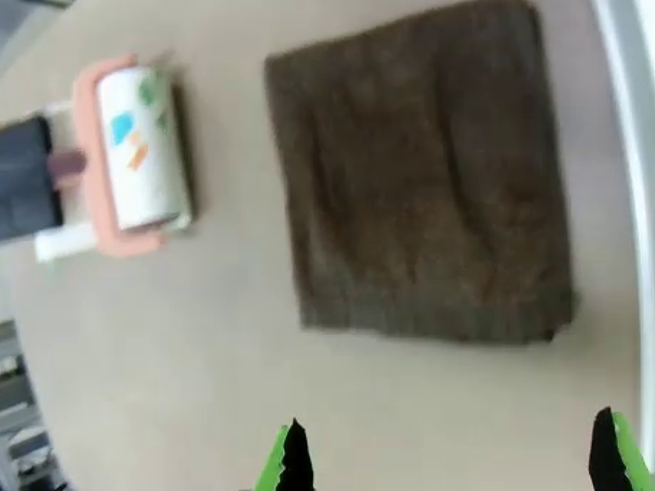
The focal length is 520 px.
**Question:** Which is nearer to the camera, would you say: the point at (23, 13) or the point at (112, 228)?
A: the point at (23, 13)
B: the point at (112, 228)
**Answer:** B

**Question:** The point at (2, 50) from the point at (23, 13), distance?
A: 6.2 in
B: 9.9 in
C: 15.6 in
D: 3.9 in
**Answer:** C

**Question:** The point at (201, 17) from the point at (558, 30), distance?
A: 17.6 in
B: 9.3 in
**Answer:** B

